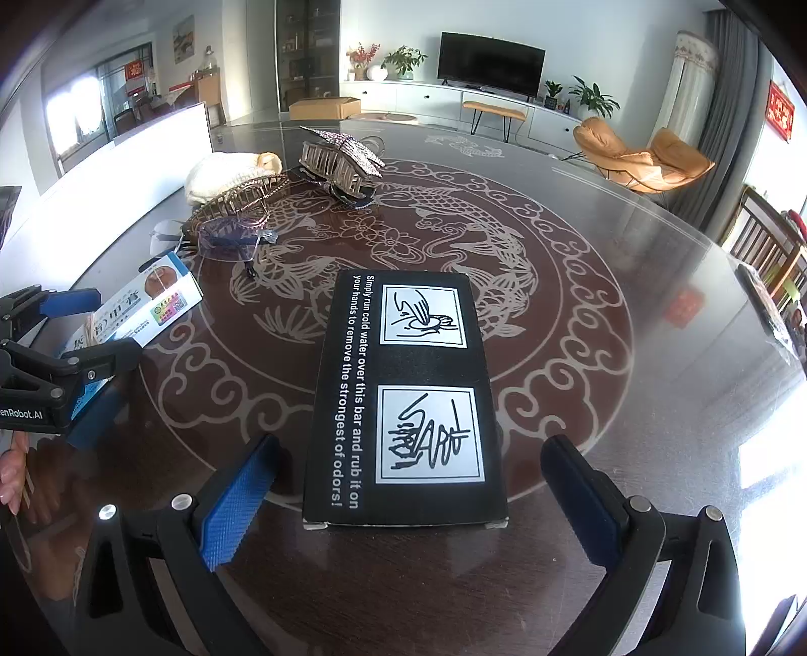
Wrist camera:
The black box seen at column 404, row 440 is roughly 6.3 cm across.
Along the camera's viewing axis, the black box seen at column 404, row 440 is 9.9 cm out.
